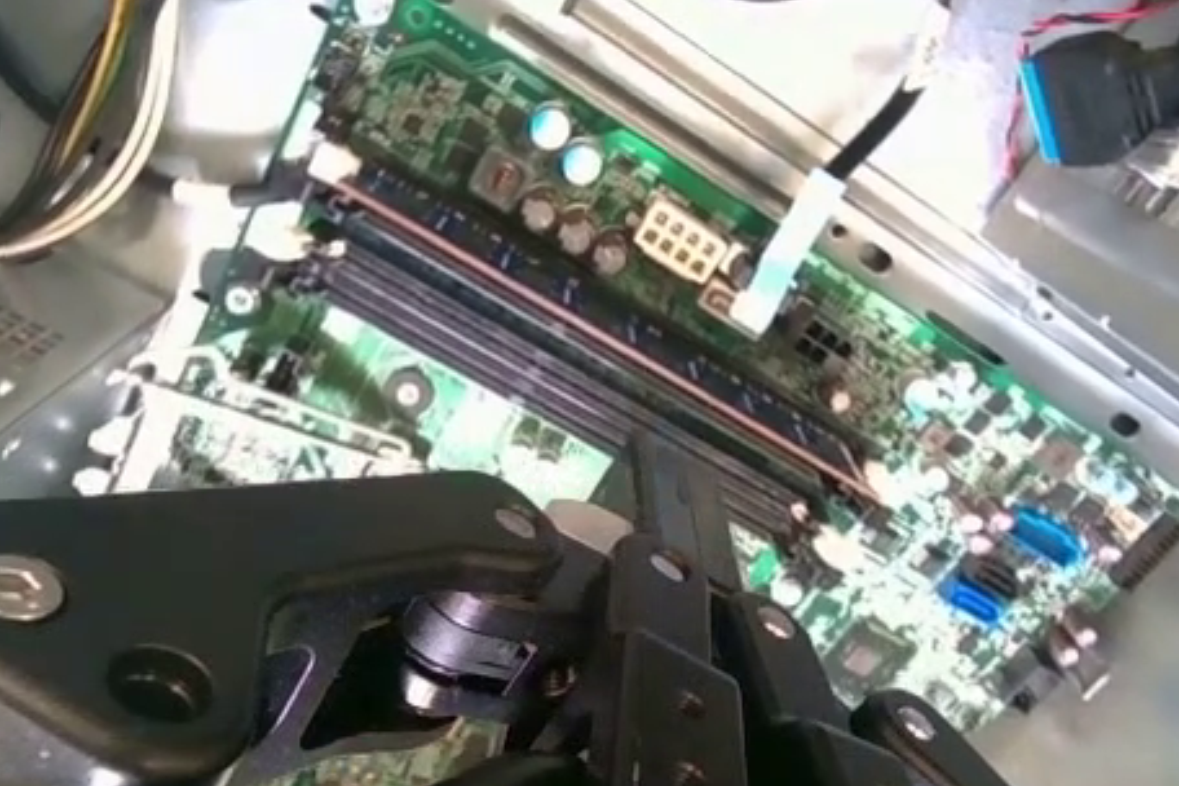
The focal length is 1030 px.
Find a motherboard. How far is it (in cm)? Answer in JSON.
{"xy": [497, 283], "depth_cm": 20.8}
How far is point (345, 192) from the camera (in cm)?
20.0
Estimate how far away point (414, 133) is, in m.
0.220
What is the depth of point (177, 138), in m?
0.229
